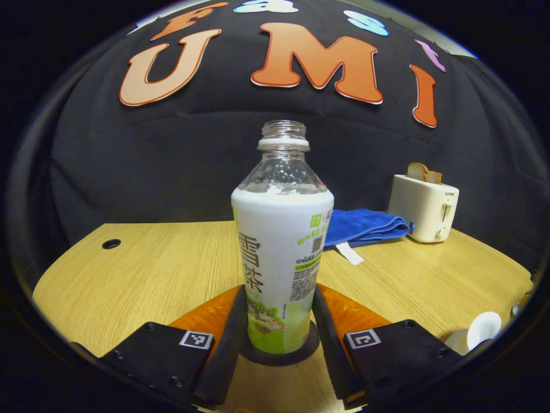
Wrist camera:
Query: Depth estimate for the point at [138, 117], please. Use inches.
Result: About 13.8 inches from the camera.
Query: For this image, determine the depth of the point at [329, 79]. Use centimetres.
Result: Roughly 38.0 centimetres from the viewpoint.
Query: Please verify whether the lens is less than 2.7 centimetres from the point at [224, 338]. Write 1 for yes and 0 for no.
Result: 0
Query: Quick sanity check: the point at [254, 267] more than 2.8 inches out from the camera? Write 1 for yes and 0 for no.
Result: 1
